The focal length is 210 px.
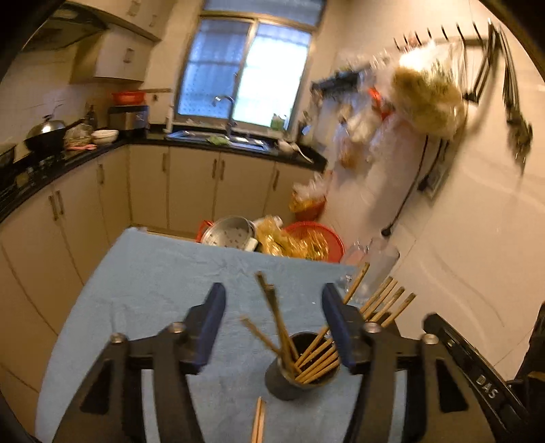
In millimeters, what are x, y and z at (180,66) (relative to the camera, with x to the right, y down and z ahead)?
(-823, -1506, 1291)

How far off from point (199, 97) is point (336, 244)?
1.776m

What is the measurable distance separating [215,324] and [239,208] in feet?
4.696

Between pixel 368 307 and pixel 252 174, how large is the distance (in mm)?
1248

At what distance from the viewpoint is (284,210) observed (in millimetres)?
1516

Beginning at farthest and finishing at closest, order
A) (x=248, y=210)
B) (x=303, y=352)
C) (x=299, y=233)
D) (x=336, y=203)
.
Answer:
(x=248, y=210) > (x=336, y=203) > (x=299, y=233) > (x=303, y=352)

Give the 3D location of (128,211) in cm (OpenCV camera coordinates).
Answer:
(-115.5, -18.5, 138.4)

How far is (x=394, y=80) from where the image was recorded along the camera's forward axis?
35.6 cm

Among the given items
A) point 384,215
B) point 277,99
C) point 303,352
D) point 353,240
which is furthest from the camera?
point 277,99

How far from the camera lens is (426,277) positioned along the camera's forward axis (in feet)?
1.523

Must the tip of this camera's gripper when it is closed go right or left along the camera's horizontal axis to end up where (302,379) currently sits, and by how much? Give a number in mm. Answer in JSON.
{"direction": "right", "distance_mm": 37}

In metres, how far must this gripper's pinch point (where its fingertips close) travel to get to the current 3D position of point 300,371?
0.169

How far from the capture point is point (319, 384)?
199 millimetres

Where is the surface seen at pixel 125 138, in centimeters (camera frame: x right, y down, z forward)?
(-102.1, -66.6, 107.3)

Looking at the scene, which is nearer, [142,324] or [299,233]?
[142,324]

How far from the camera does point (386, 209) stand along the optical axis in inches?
27.38

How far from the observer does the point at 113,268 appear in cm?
35.5

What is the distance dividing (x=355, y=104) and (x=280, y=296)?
3.532ft

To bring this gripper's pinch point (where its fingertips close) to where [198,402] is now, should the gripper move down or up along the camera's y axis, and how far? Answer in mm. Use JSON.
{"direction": "down", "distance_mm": 204}

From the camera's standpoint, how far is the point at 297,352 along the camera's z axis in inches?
10.24

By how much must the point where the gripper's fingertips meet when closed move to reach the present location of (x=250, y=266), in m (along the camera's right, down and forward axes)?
(-0.050, 0.042, 0.354)

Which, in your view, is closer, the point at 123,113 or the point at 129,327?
the point at 129,327

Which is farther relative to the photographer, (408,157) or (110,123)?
(110,123)

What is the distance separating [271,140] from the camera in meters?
1.724

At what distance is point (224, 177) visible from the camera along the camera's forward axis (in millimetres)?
1350

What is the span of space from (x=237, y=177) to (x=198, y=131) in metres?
0.689

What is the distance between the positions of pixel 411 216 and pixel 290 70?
1.726 meters
